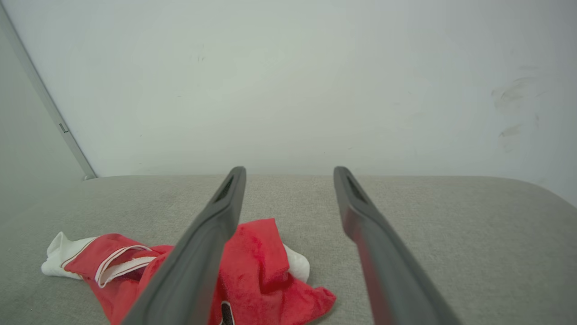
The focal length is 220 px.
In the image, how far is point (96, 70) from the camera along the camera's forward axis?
65.3cm

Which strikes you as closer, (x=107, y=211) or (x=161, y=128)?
(x=107, y=211)

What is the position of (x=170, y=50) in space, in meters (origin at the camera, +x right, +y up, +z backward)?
(-0.321, 0.303, -0.582)

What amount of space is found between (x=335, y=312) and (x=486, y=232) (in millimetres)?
229

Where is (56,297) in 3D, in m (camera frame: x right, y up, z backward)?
(-0.294, -0.171, -0.257)

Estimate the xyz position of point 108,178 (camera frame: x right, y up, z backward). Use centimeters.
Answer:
(-48.5, -4.4, -57.8)

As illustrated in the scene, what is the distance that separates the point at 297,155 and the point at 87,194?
20.78 inches

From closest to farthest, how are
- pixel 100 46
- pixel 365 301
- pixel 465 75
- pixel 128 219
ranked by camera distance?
pixel 365 301 < pixel 128 219 < pixel 465 75 < pixel 100 46

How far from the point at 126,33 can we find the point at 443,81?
0.822 metres

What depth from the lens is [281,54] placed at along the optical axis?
531 millimetres

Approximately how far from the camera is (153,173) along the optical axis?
80.3 cm

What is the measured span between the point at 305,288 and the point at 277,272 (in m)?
0.034

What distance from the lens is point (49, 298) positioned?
0.255 m

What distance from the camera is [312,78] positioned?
1.775 feet

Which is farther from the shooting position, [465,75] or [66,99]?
[66,99]

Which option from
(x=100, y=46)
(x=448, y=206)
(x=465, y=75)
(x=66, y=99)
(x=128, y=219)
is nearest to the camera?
(x=448, y=206)

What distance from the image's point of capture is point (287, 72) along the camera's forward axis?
1.794 ft

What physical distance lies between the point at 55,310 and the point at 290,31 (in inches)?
24.39

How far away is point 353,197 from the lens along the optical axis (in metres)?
0.085

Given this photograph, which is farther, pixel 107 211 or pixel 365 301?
pixel 107 211

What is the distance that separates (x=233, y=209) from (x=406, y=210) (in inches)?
12.55

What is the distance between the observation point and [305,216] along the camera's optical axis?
337 mm

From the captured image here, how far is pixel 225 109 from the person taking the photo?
0.625 meters
